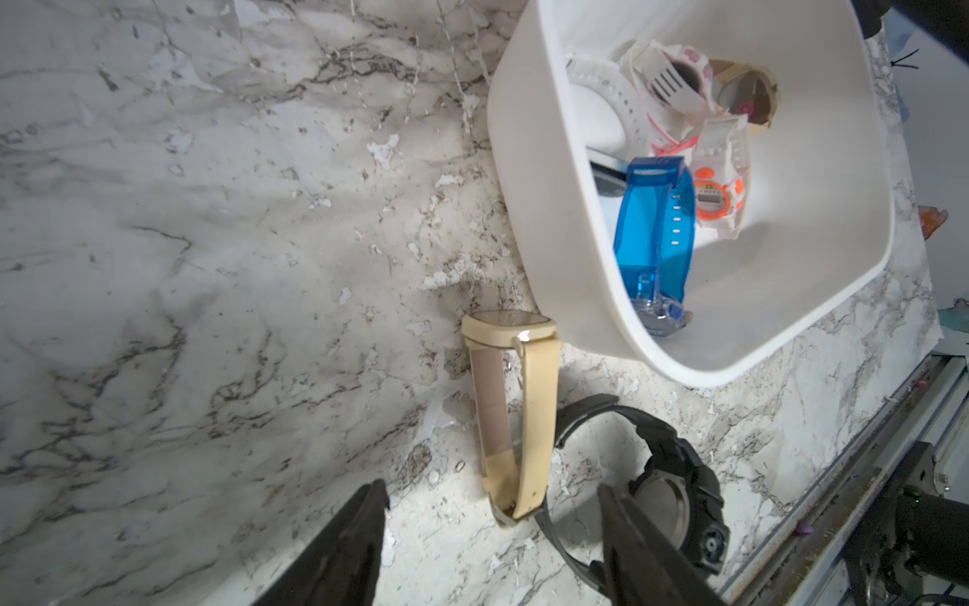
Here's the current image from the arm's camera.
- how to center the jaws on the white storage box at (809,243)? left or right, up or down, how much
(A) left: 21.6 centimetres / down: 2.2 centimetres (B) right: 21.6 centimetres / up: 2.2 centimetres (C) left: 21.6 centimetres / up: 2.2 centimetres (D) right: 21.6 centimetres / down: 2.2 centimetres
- (B) right: 21.6 centimetres / up: 2.2 centimetres
